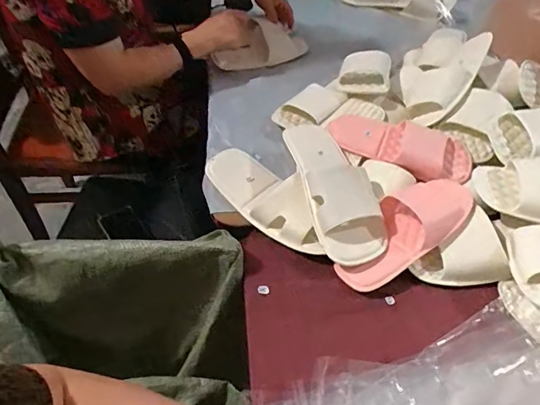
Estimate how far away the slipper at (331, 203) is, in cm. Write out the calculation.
Edges: (311, 124), (359, 264)
Real span across the view ≈ 23.2 cm
Apparent span = √((359 - 311)² + (264 - 124)²) = 148 px
Focal length ≈ 440 px
Distance from the camera = focal length × real span / apparent span = 440 × 23.2 / 148 = 69.0 cm
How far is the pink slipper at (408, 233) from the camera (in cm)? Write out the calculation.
Edges: (340, 279), (465, 186)
Real span across the view ≈ 23.2 cm
Apparent span = √((465 - 340)² + (279 - 186)²) = 156 px
Distance from the camera = focal length × real span / apparent span = 440 × 23.2 / 156 = 65.4 cm
